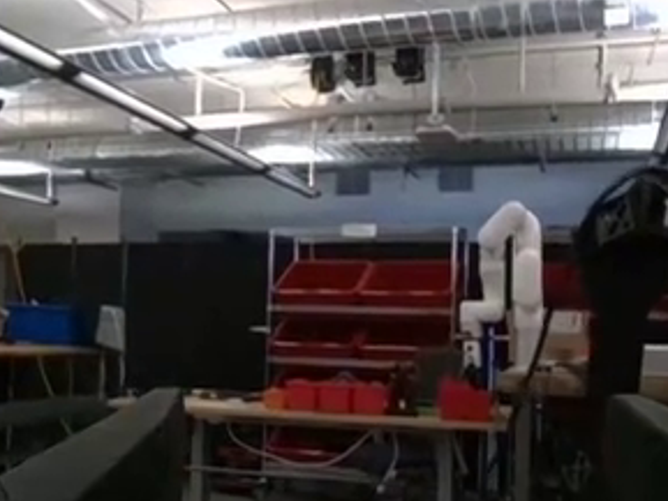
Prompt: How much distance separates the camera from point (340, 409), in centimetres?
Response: 300.7 centimetres

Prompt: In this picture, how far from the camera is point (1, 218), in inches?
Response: 199.7 inches

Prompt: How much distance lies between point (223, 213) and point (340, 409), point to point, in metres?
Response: 2.493 metres

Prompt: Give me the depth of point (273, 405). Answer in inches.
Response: 121.2 inches

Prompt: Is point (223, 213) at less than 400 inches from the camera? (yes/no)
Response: yes

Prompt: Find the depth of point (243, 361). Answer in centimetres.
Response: 359.8 centimetres

